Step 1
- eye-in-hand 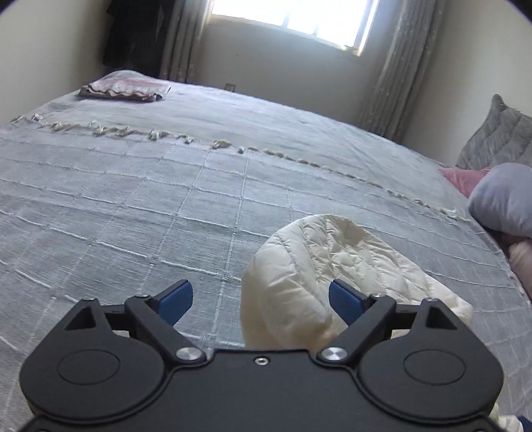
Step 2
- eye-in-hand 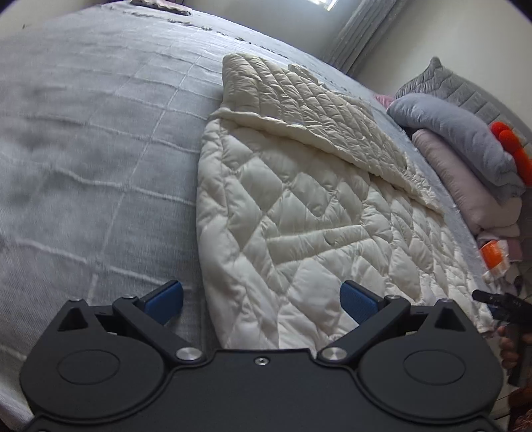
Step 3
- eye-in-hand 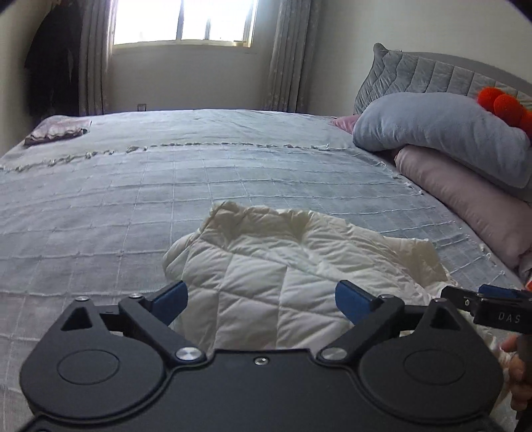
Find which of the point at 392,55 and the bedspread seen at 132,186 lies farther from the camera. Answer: the point at 392,55
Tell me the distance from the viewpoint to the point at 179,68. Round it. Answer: 182 centimetres
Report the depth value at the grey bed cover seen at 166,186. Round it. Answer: 47 centimetres
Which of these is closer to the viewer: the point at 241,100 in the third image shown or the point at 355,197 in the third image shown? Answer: the point at 355,197 in the third image shown
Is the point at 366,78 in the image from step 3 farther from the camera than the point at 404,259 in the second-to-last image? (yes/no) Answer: yes
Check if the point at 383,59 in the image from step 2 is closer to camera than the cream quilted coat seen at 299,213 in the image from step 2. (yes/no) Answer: no
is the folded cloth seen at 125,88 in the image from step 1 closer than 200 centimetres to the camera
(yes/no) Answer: yes
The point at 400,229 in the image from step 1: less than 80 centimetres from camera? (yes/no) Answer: yes
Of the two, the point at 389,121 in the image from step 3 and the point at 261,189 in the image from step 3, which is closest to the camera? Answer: the point at 261,189 in the image from step 3
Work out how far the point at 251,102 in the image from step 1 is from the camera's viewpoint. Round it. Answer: 90 centimetres
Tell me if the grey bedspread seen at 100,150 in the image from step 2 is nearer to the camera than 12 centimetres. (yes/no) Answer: no
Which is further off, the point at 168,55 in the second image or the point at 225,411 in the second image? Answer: the point at 168,55 in the second image
